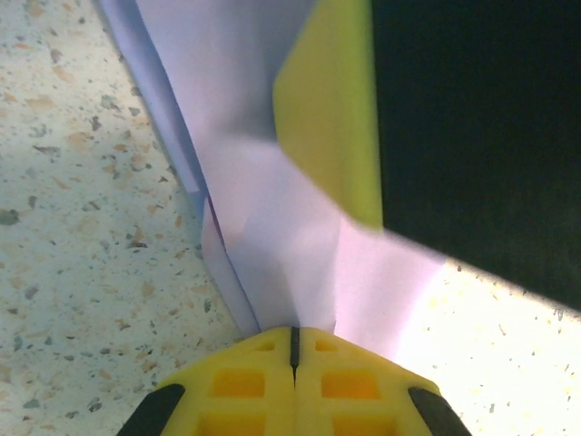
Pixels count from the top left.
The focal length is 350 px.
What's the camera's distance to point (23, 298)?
approximately 73 millimetres
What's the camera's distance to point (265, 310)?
approximately 91 millimetres
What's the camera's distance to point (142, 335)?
approximately 82 millimetres
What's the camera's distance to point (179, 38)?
approximately 74 millimetres
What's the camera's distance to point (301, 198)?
approximately 90 millimetres
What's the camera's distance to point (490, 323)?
approximately 116 millimetres
